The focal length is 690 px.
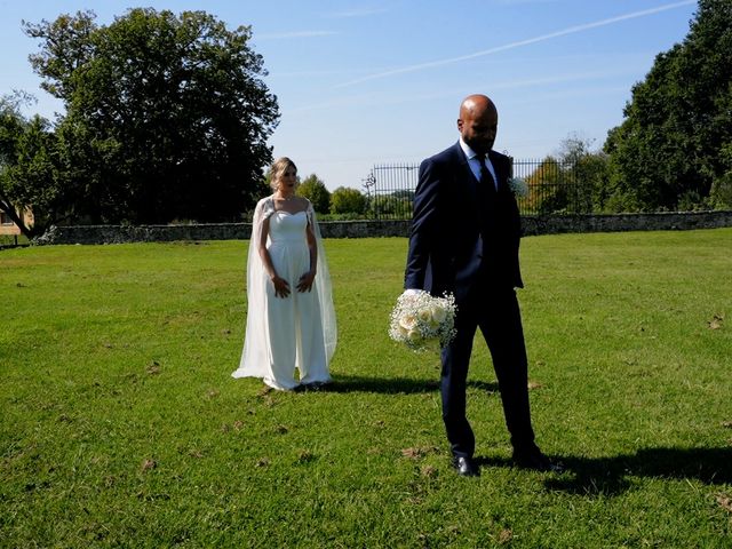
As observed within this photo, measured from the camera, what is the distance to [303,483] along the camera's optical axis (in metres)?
4.88

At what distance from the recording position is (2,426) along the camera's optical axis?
20.5 ft

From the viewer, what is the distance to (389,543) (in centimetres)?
401

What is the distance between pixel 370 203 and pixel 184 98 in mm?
15118

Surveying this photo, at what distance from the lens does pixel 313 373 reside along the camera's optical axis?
25.1ft

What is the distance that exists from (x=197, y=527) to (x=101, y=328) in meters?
7.64

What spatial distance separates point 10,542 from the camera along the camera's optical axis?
408cm

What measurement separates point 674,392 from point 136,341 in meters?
7.20

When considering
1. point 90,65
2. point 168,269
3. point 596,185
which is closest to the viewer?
point 168,269

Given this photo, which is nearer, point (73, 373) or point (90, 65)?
point (73, 373)

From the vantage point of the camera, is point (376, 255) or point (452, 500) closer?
point (452, 500)

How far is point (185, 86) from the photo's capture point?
143 feet

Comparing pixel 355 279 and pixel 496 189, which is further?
pixel 355 279

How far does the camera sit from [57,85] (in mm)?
46625

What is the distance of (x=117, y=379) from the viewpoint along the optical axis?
310 inches

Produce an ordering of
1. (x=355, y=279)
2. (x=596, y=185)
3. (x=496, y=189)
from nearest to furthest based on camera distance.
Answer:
(x=496, y=189) < (x=355, y=279) < (x=596, y=185)

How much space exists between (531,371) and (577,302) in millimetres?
5097

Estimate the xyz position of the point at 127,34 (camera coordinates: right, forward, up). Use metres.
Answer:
(-14.68, 42.28, 14.75)

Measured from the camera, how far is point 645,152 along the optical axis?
49.4m

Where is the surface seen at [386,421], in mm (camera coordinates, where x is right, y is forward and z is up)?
(180, 6176, -1321)

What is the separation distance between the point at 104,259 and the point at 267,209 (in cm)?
1975

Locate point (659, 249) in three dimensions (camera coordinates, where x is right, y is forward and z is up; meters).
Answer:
(10.13, 23.72, 0.85)

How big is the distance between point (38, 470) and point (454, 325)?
3.33 meters
